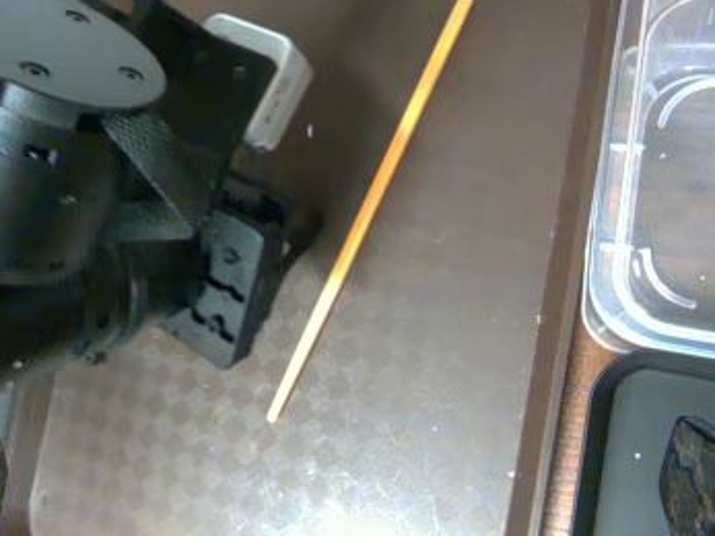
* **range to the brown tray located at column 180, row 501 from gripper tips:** 29.6 centimeters
